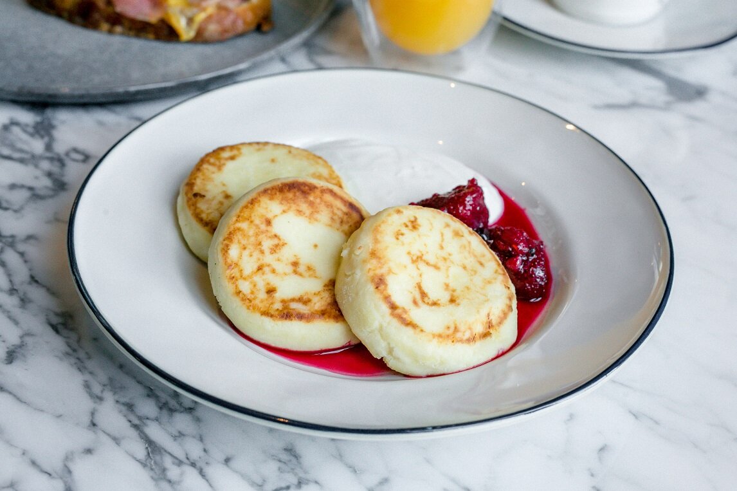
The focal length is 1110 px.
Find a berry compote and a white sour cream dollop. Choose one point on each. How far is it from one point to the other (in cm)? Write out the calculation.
Berry compote: pixel (499, 239), depth ≈ 52.0 cm
White sour cream dollop: pixel (399, 175), depth ≈ 55.6 cm
Gap across the image ≈ 5.6 cm
Depth gap = 55.6 - 52.0 = 3.6 cm
Distance = √(gap across the image² + depth gap²) = √(5.6² + 3.6²) = 6.7 cm
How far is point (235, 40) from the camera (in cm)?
69.6
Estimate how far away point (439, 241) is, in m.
0.49
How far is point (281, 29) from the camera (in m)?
0.71
